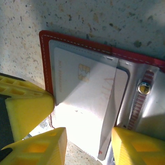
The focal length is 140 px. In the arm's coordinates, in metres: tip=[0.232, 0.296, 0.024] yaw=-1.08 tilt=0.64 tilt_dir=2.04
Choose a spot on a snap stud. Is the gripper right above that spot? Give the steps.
Snap stud: at (144, 88)
Going straight down, the gripper lands at: (96, 126)
Gap right in the picture ≈ 0.028 m
Gap up in the picture ≈ 0.040 m
Picture right, in the arm's axes = (cos(yaw), sin(yaw)) = (cos(-1.08), sin(-1.08)) = (0.471, -0.882)
Picture up, in the arm's axes = (-sin(yaw), cos(yaw)) = (0.882, 0.471)
Move = gap right · picture right + gap up · picture up = 0.028 · (0.471, -0.882) + 0.040 · (0.882, 0.471) = (0.048, -0.006) m
Goal = tip + move = (0.232, 0.296) + (0.048, -0.006) = (0.280, 0.290) m
Distance to move = √(0.048² + (-0.006)²) = 0.048 m
Lined up (within 0.02 m)? 0.048 ≥ 0.02, so no
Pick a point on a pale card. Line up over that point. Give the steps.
Pale card: at (84, 99)
Going straight down, the gripper lands at: (96, 126)
Gap right in the picture ≈ -0.011 m
Gap up in the picture ≈ 0.020 m
Picture right, in the arm's axes = (cos(yaw), sin(yaw)) = (cos(-1.08), sin(-1.08)) = (0.471, -0.882)
Picture up, in the arm's axes = (-sin(yaw), cos(yaw)) = (0.882, 0.471)
Move = gap right · picture right + gap up · picture up = -0.011 · (0.471, -0.882) + 0.020 · (0.882, 0.471) = (0.012, 0.019) m
Goal = tip + move = (0.232, 0.296) + (0.012, 0.019) = (0.244, 0.315) m
Distance to move = √(0.012² + 0.019²) = 0.022 m
Lined up to begin with (within 0.02 m)? 0.022 ≥ 0.02, so no
